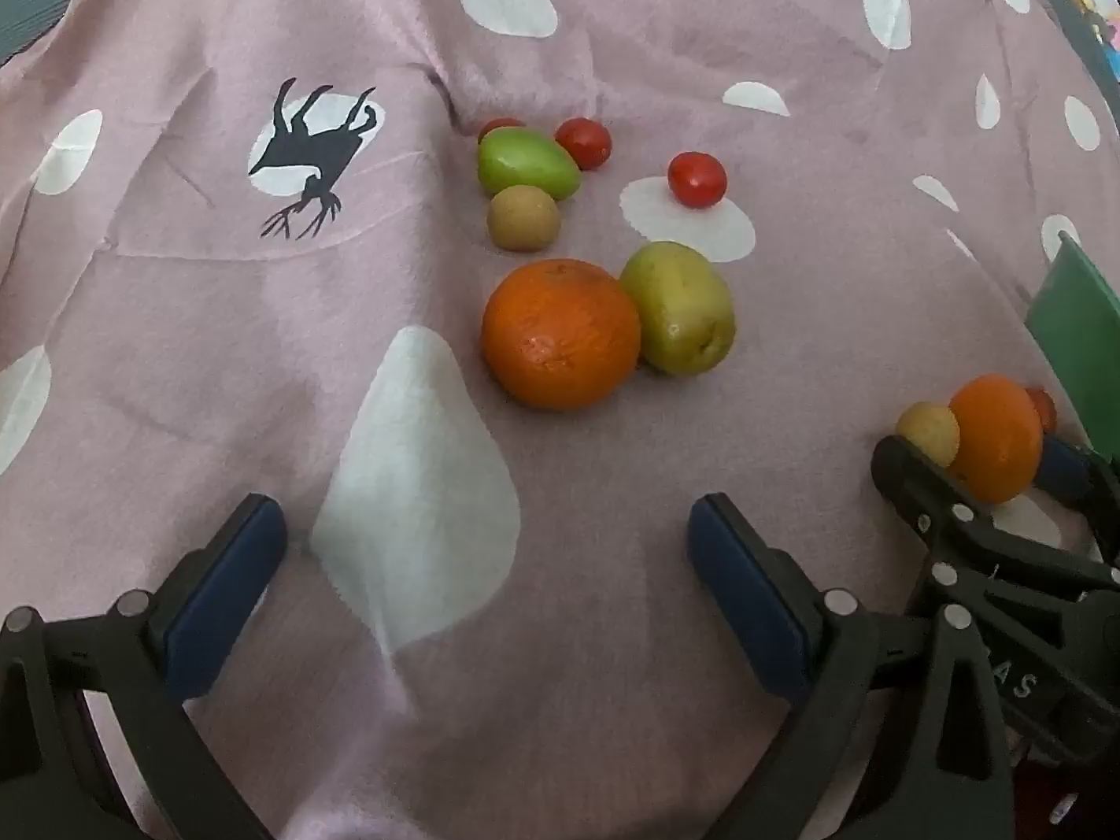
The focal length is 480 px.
Operator: To be at the yellow-green fruit at (679,308), must the green fruit at (526,163) go farther from the camera or closer to it?
Robot: closer
Operator: Is the tan fruit at (524,216) too wide for a parallel gripper with a 1 cm stroke? (Y/N)
Robot: Y
Operator: Is the green fruit at (526,163) sitting left or right of the pink cloth at (175,361) in the photo?
Robot: right
